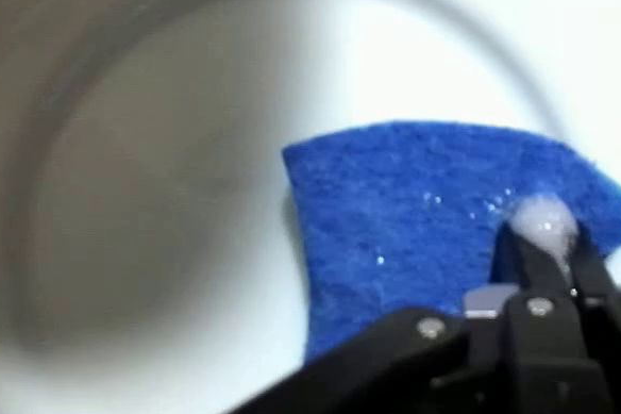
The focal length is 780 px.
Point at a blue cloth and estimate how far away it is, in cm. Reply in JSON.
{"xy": [409, 187], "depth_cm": 17.4}
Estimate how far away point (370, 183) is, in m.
0.175
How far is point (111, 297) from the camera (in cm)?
20.4
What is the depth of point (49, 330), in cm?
20.3
